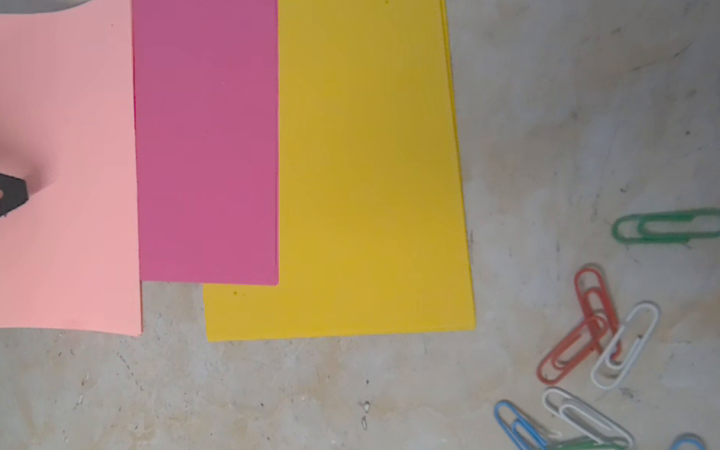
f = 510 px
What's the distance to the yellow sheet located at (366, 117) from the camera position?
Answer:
The yellow sheet located at (366, 117) sits about 22.7cm away.
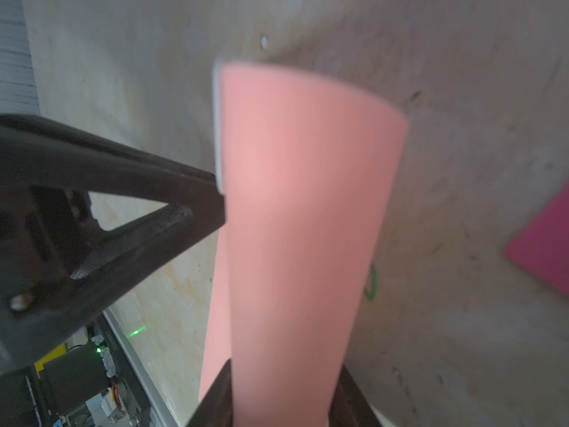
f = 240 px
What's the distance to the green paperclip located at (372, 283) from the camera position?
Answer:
The green paperclip located at (372, 283) sits about 7.9cm away.
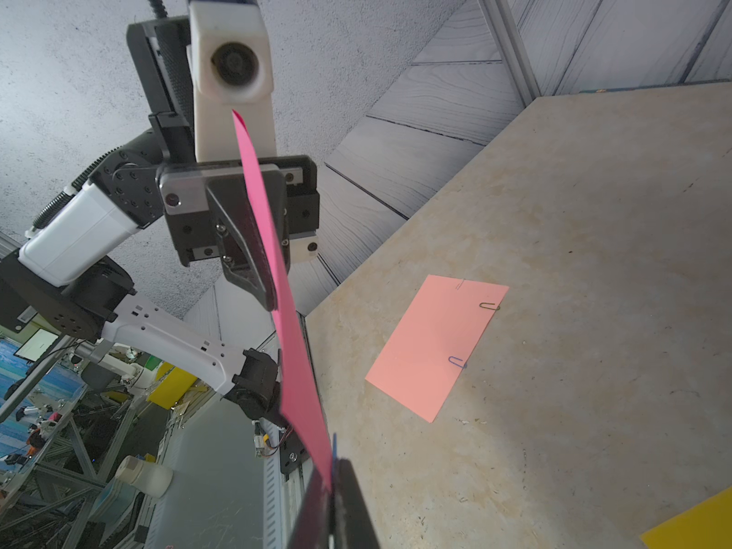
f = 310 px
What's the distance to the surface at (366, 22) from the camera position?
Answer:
The surface at (366, 22) sits about 59.2cm away.
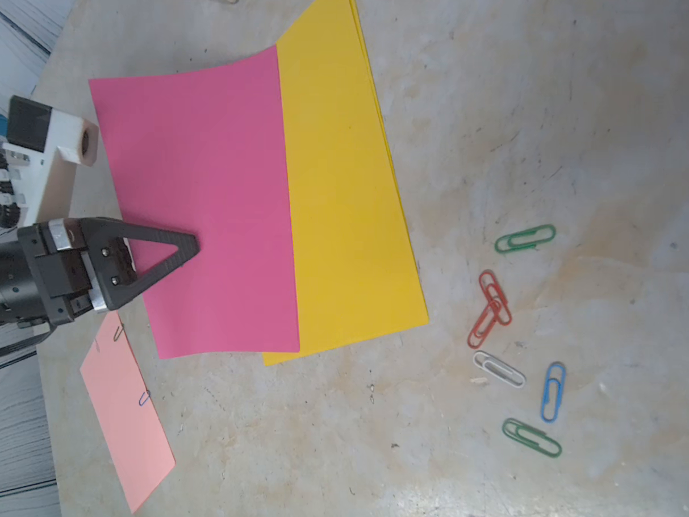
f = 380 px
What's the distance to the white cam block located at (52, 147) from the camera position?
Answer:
The white cam block located at (52, 147) sits about 27.4cm away.
